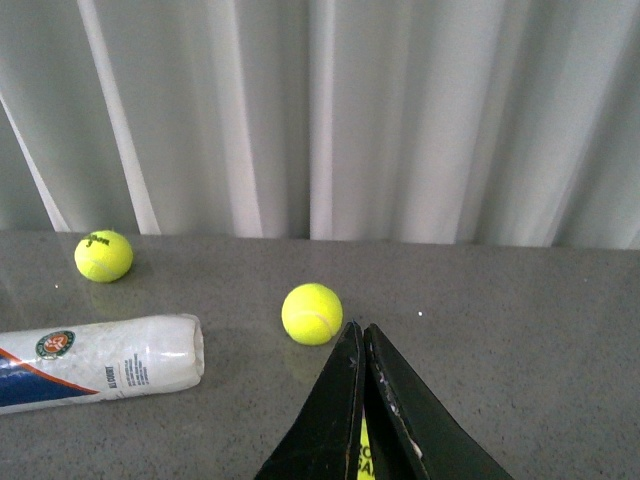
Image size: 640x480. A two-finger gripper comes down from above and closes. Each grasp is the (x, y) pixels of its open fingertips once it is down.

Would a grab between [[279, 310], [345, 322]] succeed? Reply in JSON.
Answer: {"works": true}

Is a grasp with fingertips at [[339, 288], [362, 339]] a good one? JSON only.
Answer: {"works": false, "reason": "misses"}

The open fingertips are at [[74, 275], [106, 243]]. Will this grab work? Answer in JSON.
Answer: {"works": true}

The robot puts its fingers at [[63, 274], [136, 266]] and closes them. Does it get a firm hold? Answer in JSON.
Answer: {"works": false, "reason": "slips"}

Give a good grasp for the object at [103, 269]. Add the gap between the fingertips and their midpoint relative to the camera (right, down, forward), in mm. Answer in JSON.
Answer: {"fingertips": [[67, 263], [138, 253]], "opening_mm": 87, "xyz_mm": [-289, 18, 527]}

